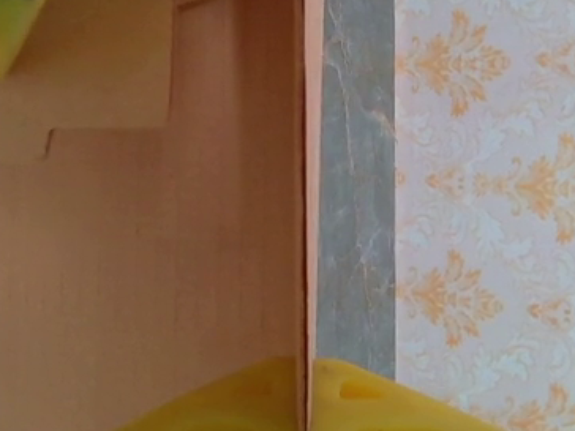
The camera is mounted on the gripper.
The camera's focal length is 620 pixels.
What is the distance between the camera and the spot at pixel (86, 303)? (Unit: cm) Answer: 13.3 cm.
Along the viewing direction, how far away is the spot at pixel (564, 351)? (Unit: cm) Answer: 35.1 cm.
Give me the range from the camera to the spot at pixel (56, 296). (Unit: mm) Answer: 133 mm.
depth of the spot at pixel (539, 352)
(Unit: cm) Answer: 35.9 cm.
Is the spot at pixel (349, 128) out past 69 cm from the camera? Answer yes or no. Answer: No.
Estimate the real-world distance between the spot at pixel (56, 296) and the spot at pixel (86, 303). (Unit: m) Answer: 0.007 m.
